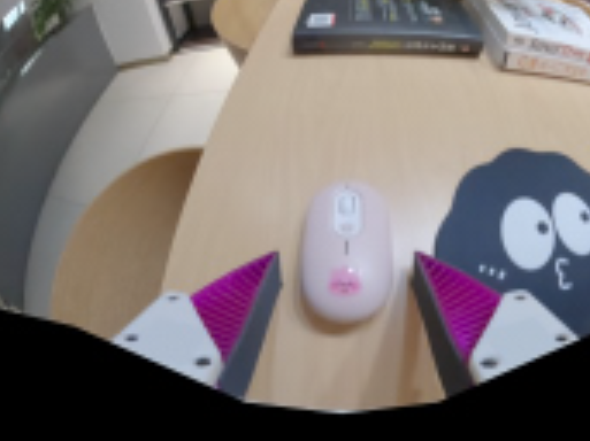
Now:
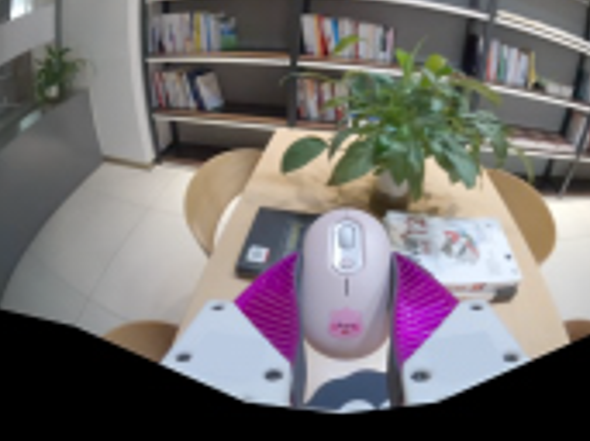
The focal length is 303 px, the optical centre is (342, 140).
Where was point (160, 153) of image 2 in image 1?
[177, 41]
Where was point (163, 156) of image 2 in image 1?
[181, 44]
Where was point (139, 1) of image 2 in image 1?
out of view
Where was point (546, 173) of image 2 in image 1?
hidden
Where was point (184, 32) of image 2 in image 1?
out of view
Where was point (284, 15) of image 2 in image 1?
out of view
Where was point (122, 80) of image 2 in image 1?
out of view
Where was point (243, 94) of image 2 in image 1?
out of view
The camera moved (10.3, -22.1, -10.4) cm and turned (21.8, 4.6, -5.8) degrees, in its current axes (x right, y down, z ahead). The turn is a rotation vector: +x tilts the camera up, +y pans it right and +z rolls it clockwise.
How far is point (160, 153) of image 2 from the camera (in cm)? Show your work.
Same point in image 1: (177, 41)
Lens distortion: too large to triangulate
Estimated depth ≈ 216.0 cm
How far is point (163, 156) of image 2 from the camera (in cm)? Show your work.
Same point in image 1: (181, 44)
Lens distortion: too large to triangulate
Estimated depth ≈ 215.5 cm
